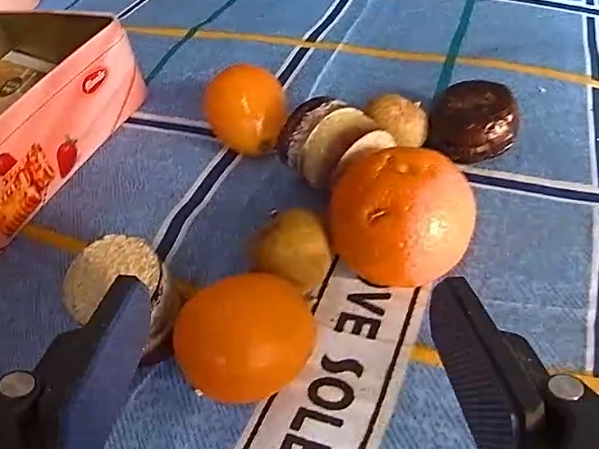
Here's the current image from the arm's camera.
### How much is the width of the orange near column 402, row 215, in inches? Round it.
about 2 inches

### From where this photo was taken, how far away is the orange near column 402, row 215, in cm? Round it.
about 14 centimeters

